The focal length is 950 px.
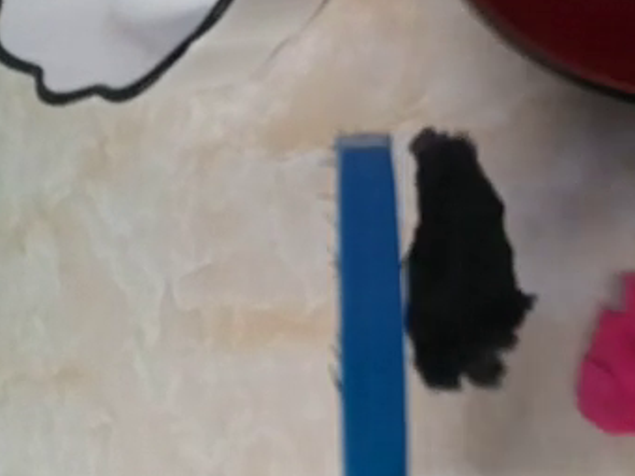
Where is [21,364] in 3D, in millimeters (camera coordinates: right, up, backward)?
(-108, -47, -339)

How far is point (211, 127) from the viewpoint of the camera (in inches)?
10.99

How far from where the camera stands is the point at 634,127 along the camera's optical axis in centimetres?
19.3

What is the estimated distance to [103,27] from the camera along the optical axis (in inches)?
11.44

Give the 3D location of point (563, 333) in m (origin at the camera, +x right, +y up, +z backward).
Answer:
(0.053, -0.021, -0.202)

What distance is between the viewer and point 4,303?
1.145ft

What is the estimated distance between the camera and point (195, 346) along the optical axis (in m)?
0.28

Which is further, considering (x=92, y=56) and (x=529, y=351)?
(x=92, y=56)

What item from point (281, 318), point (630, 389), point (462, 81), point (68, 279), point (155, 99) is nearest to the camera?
point (630, 389)

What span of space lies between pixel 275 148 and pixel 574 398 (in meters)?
0.11

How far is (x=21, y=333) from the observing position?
1.118 ft

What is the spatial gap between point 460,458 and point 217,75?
0.12 meters

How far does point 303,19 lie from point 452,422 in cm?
11.1

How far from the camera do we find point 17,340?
1.123 feet

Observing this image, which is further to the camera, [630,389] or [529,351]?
[529,351]

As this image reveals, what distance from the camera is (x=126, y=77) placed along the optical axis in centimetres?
25.0

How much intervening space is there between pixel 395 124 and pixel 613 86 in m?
0.07

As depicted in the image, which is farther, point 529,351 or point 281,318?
point 281,318

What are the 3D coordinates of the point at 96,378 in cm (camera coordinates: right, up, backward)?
(-7.3, -4.6, -31.0)

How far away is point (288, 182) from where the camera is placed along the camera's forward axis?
0.26 meters

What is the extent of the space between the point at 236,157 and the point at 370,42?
2.16 inches

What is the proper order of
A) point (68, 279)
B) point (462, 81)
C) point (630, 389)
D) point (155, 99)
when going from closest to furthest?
point (630, 389) < point (462, 81) < point (155, 99) < point (68, 279)

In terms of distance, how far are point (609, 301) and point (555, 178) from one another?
30 millimetres
